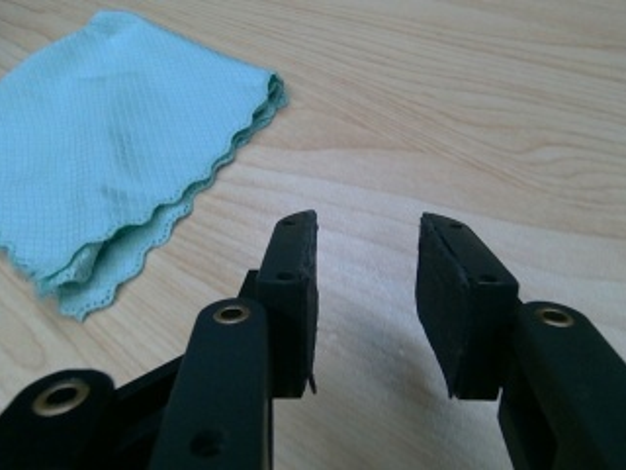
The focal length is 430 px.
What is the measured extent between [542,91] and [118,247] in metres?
0.18

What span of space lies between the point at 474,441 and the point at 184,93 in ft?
0.59

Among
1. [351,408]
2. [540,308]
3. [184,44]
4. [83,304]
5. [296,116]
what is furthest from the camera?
[184,44]

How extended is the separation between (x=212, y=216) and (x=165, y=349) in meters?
0.05

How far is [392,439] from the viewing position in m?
0.11

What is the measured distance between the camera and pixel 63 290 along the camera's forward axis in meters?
0.15

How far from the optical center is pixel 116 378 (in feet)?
0.43

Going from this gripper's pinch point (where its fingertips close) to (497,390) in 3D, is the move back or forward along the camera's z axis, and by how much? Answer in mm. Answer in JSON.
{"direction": "back", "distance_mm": 37}

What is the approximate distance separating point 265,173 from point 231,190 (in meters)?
0.01

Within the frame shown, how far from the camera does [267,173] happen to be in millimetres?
165

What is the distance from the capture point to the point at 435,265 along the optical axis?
85mm

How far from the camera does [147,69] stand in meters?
0.21

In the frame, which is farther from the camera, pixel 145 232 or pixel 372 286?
pixel 145 232

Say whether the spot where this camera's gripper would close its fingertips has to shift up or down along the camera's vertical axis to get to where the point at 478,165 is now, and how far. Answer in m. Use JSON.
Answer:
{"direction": "up", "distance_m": 0.032}

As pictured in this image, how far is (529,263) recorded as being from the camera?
0.428ft

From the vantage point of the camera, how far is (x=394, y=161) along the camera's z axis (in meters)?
0.16

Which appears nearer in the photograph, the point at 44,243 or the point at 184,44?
the point at 44,243

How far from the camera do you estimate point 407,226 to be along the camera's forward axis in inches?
5.67

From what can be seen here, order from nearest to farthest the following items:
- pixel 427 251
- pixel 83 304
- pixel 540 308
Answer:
pixel 540 308 < pixel 427 251 < pixel 83 304

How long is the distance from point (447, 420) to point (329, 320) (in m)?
0.04

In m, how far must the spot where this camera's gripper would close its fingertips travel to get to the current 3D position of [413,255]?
0.03

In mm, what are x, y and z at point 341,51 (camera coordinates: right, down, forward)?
(14, -87, 200)

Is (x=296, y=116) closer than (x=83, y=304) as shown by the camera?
No

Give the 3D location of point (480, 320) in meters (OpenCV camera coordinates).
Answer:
(0.029, 0.015, 0.071)

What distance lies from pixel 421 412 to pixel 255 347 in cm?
6.8

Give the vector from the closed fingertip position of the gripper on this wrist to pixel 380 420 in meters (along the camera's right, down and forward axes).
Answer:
(0.004, 0.043, 0.001)

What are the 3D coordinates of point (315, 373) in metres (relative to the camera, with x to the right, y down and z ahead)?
(0.001, 0.040, 0.122)
